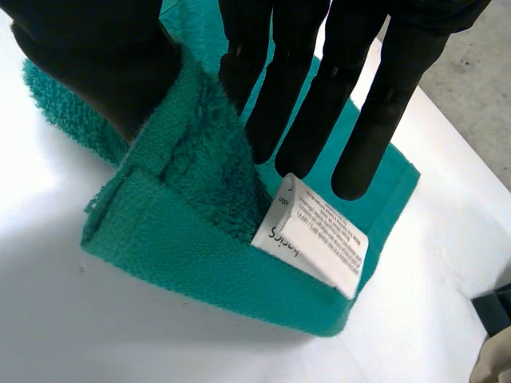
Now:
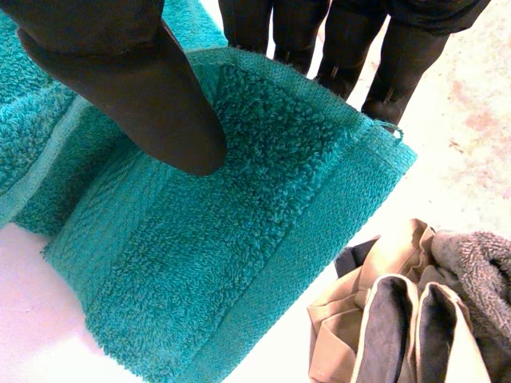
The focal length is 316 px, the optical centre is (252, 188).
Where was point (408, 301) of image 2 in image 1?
out of view
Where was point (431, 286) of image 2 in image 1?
out of view
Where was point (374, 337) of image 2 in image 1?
out of view
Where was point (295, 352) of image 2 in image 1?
out of view
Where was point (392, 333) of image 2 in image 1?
out of view
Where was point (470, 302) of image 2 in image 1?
out of view
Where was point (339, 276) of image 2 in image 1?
[491, 332]
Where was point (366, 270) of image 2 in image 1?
out of view
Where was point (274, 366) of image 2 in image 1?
out of view
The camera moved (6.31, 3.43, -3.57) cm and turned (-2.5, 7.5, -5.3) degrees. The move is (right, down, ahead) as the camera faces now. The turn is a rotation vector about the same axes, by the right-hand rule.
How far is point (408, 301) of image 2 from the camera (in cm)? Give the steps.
In image 1: out of view, so can't triangulate
Depth ≈ 23.9 cm
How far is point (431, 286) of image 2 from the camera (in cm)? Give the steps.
In image 1: out of view, so can't triangulate
Depth ≈ 24.2 cm
